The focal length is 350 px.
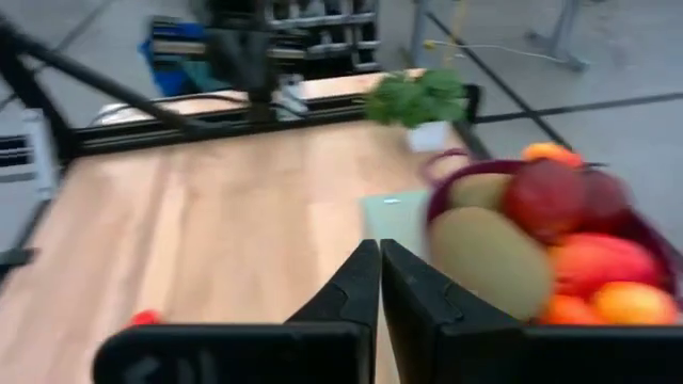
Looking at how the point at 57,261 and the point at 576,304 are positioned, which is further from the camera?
the point at 57,261

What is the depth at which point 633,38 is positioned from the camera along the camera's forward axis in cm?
304.7

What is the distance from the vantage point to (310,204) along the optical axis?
55.2 centimetres

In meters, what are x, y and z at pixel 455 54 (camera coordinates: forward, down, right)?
(2.945, -1.205, 0.950)

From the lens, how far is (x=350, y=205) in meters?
0.547

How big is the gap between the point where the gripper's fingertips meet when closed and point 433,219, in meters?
0.143

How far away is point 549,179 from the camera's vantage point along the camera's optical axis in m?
0.197

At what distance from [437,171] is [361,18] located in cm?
199.0

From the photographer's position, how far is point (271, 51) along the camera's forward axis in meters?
0.422

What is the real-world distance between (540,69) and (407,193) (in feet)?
9.763

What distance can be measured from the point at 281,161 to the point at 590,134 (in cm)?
221.1

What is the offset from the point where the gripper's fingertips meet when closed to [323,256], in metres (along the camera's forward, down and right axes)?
(0.372, 0.065, -0.038)

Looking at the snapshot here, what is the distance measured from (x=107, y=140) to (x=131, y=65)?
2.714 metres

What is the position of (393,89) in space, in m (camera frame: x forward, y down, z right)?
(0.585, -0.181, 0.083)

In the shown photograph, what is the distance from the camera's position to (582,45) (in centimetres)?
299.8

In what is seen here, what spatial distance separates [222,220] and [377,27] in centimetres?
219.8

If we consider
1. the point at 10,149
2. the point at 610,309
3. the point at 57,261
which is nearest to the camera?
the point at 610,309

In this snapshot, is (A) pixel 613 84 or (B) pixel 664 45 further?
(B) pixel 664 45

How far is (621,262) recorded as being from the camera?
7.61 inches

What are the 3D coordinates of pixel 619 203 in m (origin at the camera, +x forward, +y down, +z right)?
(0.217, 0.004, 0.174)

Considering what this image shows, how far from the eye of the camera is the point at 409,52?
2.879m

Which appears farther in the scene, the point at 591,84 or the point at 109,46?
the point at 109,46

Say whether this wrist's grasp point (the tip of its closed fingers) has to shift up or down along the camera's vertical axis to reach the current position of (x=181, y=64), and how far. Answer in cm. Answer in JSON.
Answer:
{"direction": "up", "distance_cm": 16.6}

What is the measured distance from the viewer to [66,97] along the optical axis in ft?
7.726

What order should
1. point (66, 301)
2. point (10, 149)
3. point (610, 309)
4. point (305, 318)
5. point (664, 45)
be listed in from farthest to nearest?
1. point (664, 45)
2. point (10, 149)
3. point (66, 301)
4. point (610, 309)
5. point (305, 318)

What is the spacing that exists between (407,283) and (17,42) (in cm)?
70.3

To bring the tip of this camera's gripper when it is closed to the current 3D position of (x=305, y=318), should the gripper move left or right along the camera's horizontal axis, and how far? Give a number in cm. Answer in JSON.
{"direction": "left", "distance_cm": 1.7}
